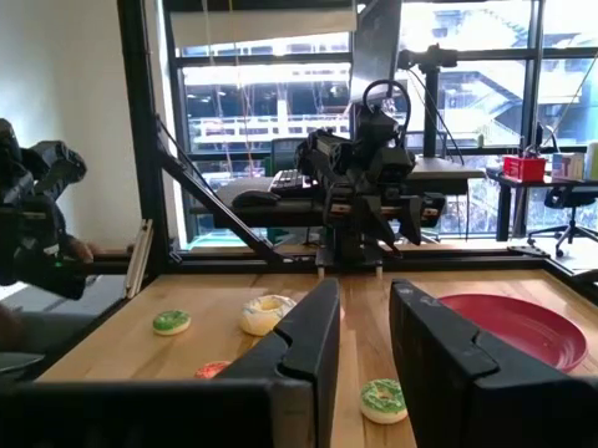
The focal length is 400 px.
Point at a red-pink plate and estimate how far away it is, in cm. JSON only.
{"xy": [535, 329], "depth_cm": 52.2}
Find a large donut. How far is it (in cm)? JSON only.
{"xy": [265, 310], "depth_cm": 55.7}
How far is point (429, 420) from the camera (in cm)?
7.6
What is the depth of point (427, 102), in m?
1.419
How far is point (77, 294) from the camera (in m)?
0.658
